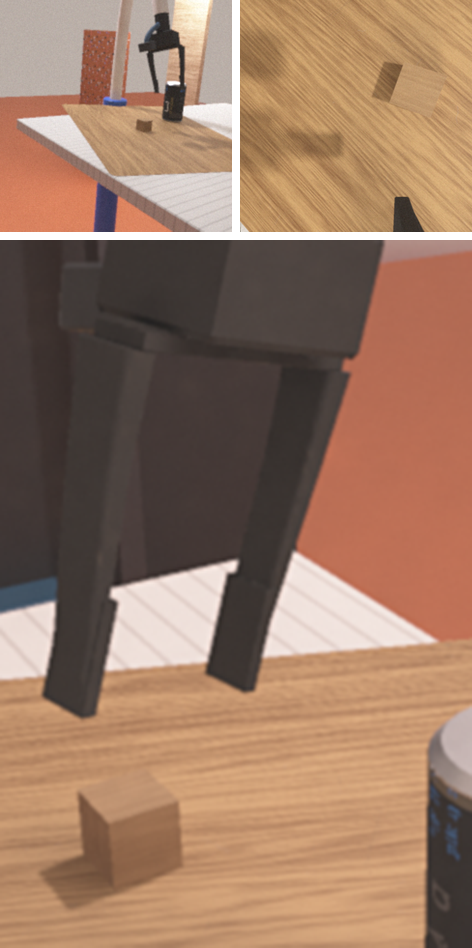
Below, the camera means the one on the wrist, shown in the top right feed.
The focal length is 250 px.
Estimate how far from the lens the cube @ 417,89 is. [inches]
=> Roughly 7.0 inches from the viewpoint.
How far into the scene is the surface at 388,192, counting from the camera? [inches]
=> It's roughly 8.7 inches from the lens.
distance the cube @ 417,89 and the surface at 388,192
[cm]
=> Estimated: 9.8 centimeters.
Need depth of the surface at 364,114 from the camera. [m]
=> Its depth is about 0.222 meters.
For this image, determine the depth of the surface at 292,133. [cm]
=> 24.5 centimeters.
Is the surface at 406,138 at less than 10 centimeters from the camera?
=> no
